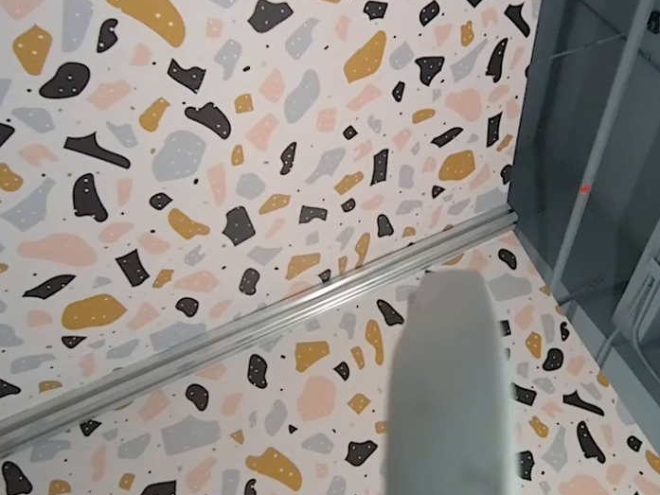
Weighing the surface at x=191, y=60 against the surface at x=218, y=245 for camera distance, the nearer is the surface at x=191, y=60.
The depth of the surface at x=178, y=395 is 89.9 cm.
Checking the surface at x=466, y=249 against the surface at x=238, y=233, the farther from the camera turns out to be the surface at x=466, y=249.
